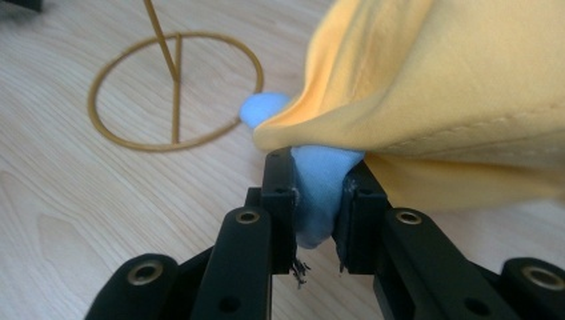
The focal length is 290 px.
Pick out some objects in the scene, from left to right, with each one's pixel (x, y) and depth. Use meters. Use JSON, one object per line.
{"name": "gold metal stand", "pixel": [171, 44], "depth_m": 0.308}
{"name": "black object", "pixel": [419, 274], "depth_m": 0.066}

